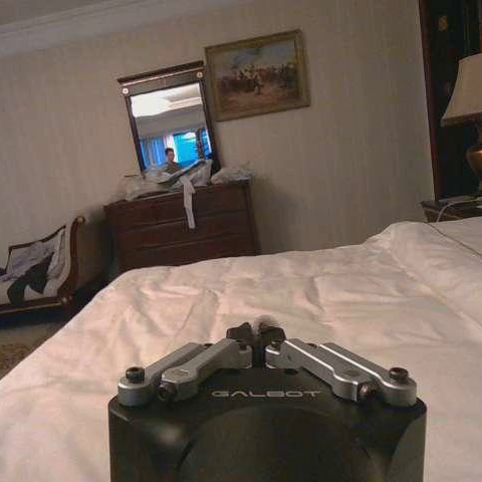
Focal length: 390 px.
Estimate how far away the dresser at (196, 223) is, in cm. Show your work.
Real size ≈ 117.4 cm
Opposite edges: (110, 235), (253, 216)
Apparent size = √((253 − 110)² + (235 − 216)²) = 144 px
Depth = focal length × real size ÷ apparent size = 390 × 117.4 ÷ 144 = 318.0 cm
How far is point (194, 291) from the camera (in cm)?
132.2
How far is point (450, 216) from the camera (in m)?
1.952
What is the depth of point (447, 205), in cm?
204.7
